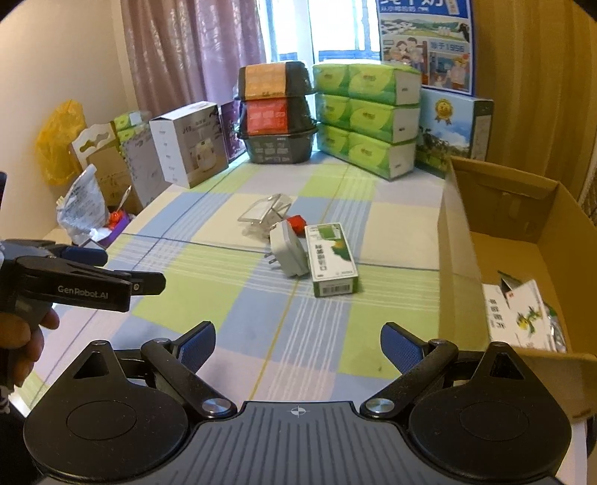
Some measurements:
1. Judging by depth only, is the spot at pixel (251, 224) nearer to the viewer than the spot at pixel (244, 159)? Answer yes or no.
yes
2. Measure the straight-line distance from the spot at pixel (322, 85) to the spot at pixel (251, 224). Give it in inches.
I'd say 16.6 inches.
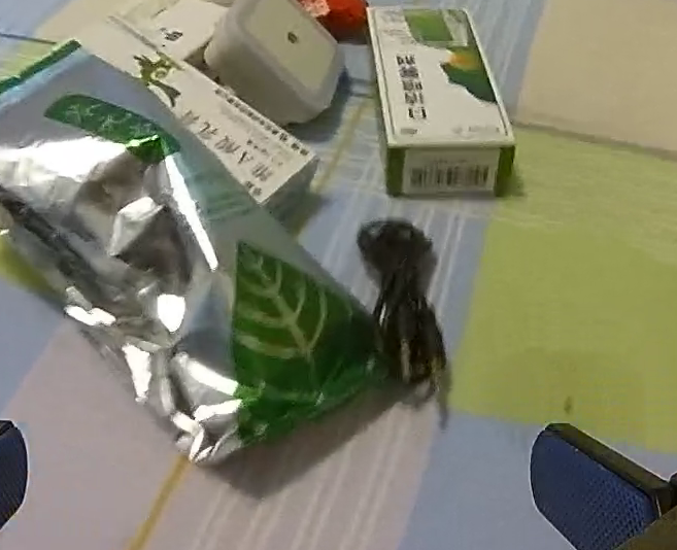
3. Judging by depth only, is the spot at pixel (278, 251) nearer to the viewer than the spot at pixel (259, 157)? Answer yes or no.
yes
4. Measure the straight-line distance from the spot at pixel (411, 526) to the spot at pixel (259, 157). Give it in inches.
I'd say 6.2 inches.
